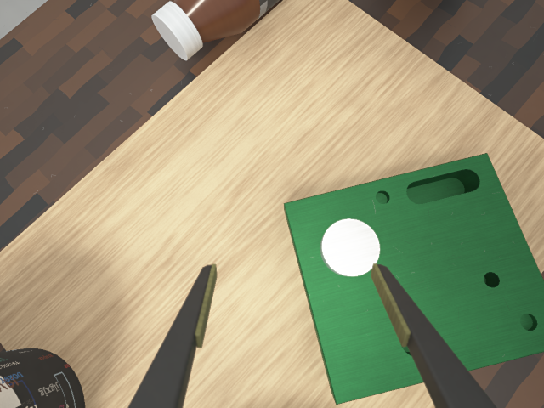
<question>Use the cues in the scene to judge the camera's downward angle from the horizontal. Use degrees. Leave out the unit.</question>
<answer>76</answer>
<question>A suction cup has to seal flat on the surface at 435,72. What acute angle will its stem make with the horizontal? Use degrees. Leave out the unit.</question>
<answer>90</answer>
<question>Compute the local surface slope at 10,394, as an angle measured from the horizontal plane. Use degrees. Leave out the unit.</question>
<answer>87</answer>
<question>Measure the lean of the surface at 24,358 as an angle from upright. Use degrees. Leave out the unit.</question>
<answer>5</answer>
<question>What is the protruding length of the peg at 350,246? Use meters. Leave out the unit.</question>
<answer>0.01</answer>
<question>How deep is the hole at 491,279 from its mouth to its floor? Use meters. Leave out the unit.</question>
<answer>0.01</answer>
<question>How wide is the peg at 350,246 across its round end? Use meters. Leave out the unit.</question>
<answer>0.03</answer>
